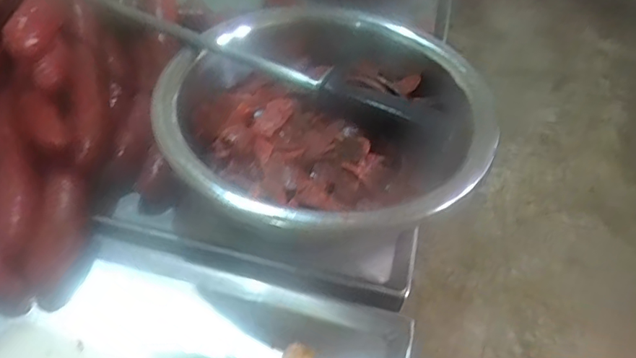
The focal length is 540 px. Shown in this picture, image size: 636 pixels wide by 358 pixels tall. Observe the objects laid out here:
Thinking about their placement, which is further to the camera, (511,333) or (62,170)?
(511,333)

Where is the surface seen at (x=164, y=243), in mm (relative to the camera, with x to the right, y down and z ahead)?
(-136, 57, 473)

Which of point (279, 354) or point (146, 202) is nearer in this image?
point (279, 354)

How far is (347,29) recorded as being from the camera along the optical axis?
594mm

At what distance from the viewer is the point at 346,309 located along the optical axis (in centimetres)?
46.2

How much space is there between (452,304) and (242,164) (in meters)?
1.196

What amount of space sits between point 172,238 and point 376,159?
0.628 ft

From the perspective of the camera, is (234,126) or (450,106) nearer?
(234,126)

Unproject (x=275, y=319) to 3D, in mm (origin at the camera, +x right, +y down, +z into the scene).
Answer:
(-36, 120, 457)

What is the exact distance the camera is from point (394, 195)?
0.430 meters

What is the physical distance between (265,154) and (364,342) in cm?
17.6

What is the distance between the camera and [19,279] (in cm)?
42.7

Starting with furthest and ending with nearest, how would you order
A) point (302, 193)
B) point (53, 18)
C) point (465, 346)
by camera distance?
point (465, 346), point (53, 18), point (302, 193)

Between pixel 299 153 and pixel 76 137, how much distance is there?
197mm

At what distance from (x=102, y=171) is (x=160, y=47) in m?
0.145

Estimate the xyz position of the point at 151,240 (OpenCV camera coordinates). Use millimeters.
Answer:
(-148, 55, 475)

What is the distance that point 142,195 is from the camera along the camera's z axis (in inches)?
19.49

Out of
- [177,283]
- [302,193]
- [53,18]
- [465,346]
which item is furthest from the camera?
[465,346]

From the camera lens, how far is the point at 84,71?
0.540m

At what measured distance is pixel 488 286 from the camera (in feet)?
5.290

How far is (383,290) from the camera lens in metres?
0.456

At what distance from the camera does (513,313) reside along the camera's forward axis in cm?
151.9

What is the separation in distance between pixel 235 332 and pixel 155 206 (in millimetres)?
136
